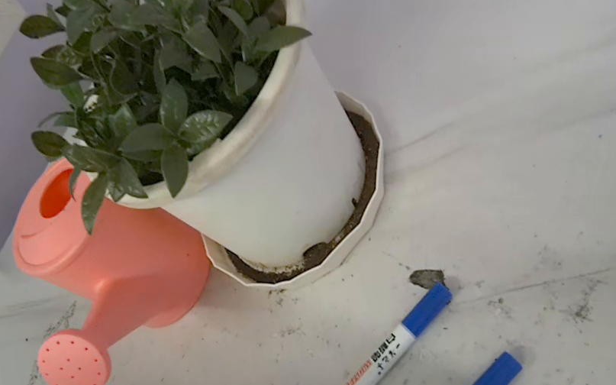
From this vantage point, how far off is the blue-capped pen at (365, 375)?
31.0 cm

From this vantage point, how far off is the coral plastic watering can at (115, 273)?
36.2 cm

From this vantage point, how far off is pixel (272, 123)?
28.7 cm

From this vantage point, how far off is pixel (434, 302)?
31.4 cm

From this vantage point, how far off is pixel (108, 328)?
32.9 cm

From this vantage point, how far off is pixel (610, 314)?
27.6 cm

